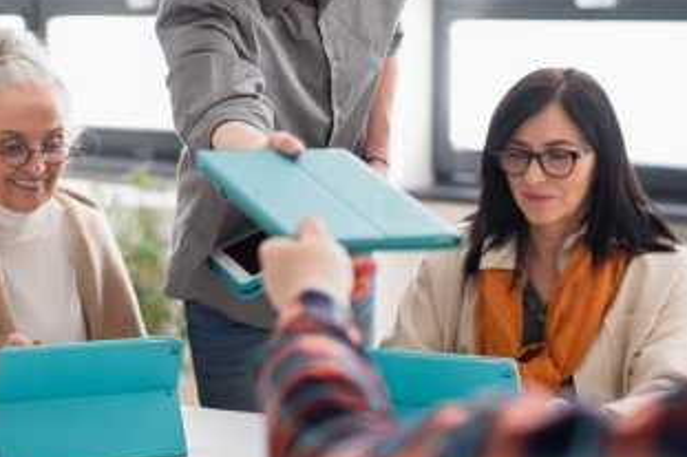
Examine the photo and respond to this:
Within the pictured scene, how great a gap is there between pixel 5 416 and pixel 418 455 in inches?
45.6

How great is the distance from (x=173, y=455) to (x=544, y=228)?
0.87m

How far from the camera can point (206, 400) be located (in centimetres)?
230

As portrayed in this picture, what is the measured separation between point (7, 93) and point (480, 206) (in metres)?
0.87

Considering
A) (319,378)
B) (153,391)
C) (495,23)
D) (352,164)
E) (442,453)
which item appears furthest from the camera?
(495,23)

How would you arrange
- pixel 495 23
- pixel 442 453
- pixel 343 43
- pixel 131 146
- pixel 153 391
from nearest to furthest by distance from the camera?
pixel 442 453 → pixel 153 391 → pixel 343 43 → pixel 495 23 → pixel 131 146

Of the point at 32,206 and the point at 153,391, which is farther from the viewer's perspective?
the point at 32,206

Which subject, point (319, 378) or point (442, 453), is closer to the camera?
point (442, 453)

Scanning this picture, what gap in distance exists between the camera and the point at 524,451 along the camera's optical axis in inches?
25.8

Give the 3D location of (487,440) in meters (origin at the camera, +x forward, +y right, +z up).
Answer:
(0.66, 0.07, -0.11)

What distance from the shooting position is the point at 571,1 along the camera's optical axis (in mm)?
3776

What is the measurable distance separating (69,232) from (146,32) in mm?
2688

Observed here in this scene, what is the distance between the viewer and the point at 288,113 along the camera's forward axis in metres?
2.17

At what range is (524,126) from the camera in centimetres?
229

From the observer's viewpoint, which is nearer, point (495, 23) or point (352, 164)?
point (352, 164)

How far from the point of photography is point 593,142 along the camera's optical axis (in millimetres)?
2277

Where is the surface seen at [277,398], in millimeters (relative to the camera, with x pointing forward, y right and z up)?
(824, -42, -107)

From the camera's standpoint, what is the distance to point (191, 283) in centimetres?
220

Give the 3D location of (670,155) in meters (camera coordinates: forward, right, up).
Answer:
(3.68, 0.90, 0.20)

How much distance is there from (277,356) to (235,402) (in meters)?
1.42

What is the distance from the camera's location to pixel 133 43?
4.91 m

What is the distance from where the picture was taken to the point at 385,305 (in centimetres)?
374

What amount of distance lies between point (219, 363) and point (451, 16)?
6.72ft
